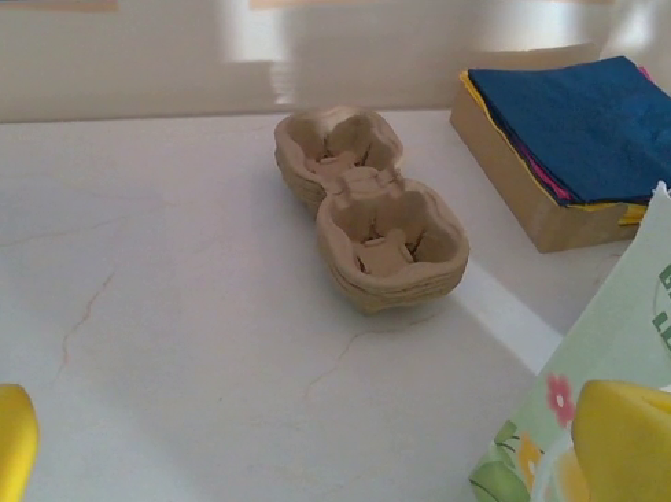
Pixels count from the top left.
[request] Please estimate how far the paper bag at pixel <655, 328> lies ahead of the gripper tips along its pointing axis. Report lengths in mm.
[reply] 67 millimeters
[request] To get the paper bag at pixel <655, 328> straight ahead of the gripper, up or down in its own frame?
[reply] down
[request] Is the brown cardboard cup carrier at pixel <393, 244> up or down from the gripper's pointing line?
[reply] down
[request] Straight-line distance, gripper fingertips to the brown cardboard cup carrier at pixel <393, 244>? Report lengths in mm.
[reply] 363 millimeters
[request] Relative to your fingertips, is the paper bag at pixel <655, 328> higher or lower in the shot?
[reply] higher
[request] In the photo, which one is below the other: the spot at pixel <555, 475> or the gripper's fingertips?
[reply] the spot at pixel <555, 475>
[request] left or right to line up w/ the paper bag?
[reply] right
